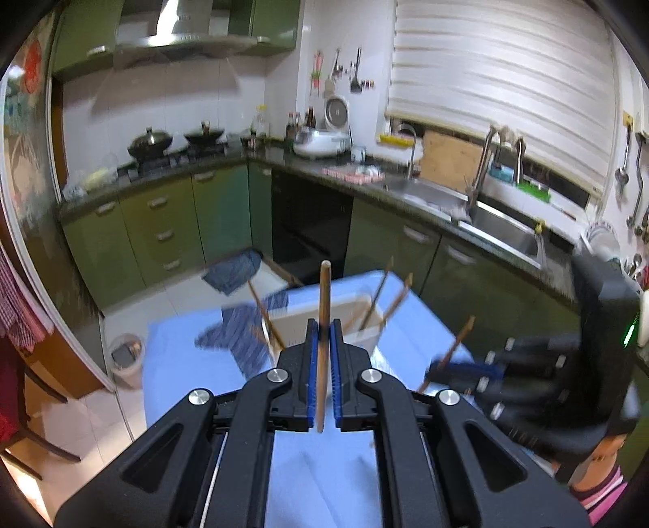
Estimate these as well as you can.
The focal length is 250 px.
more remote of the caddy at [362, 339] and the small bin at [125, 358] = small bin
farther of the sink at [499, 227] and the spot at [386, 59] = spot at [386, 59]
Distance (the small bin at [125, 358], the sink at [499, 227]) (mm) = 1783
farther from viewpoint the spot at [230, 418] vs the spot at [351, 70] = spot at [351, 70]
the caddy at [362, 339] to the spot at [230, 418] straight line (mm) = 235
camera-to-spot at [338, 235] distance (mm) = 1167
